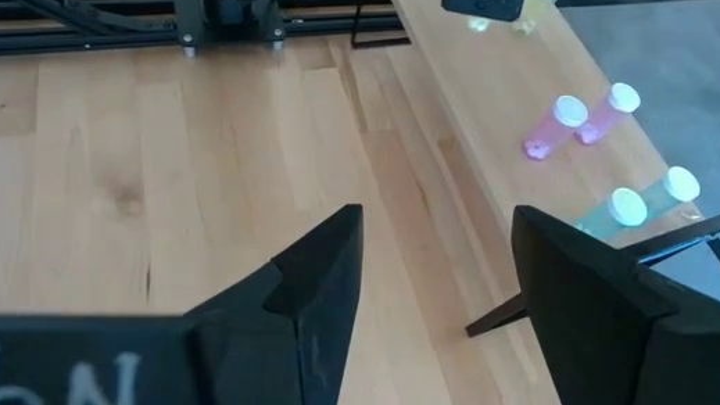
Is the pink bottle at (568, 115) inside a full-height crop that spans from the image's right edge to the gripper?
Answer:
yes
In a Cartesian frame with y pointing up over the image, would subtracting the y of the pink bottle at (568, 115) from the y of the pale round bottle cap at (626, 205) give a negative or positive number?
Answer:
negative
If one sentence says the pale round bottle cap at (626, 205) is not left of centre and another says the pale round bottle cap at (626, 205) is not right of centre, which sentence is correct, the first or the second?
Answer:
the first
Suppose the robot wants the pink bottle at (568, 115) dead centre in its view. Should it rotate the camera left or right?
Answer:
right
